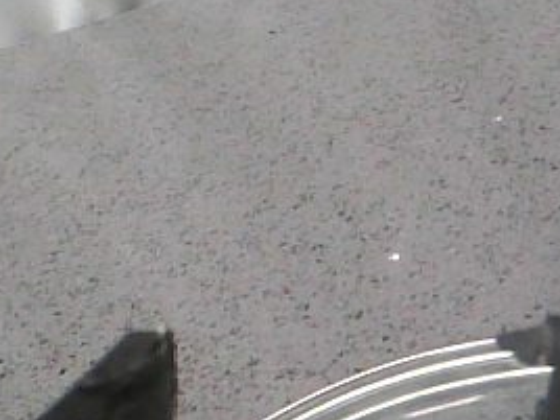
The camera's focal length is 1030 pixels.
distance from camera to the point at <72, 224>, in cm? Looks like 43.4 centimetres.
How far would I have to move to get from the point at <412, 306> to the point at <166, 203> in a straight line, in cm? My estimate is 13.9 centimetres.
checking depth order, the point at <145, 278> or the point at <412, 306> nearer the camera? I'd say the point at <412, 306>.
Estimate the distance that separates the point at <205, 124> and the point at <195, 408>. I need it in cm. Roughly 17.5 centimetres in a straight line.
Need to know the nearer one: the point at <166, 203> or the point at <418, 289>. I'd say the point at <418, 289>.
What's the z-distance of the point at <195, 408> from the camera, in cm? 31.6 centimetres.
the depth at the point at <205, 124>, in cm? Maybe 46.2 centimetres.
